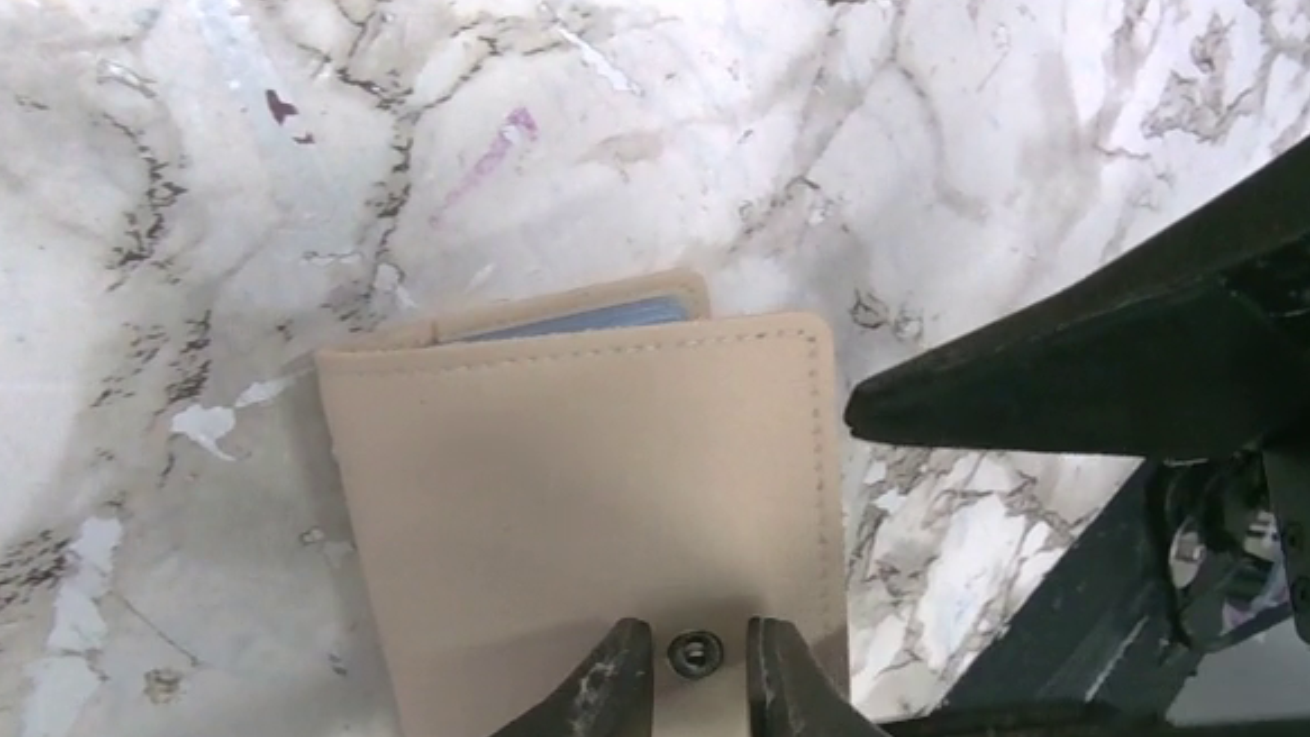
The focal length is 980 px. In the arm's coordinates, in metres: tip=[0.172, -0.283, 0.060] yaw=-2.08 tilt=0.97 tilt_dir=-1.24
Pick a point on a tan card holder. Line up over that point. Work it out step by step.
Tan card holder: pixel (587, 472)
Spot straight below the gripper: (688, 634)
Gap right in the image ≈ -0.012 m
Gap up in the image ≈ 0.025 m
Image right, in the arm's axes = (cos(yaw), sin(yaw)) = (cos(-2.08), sin(-2.08)) = (-0.487, -0.873)
Image up, in the arm's axes = (-sin(yaw), cos(yaw)) = (0.873, -0.487)
Move = gap right × image right + gap up × image up = -0.012 × (-0.487, -0.873) + 0.025 × (0.873, -0.487) = (0.028, -0.002) m
Goal = tip + move = (0.172, -0.283) + (0.028, -0.002) = (0.200, -0.285) m
Distance to move = √(0.028² + (-0.002)²) = 0.028 m
Lined up before the move (within 0.02 m)? 0.028 ≥ 0.02, so no
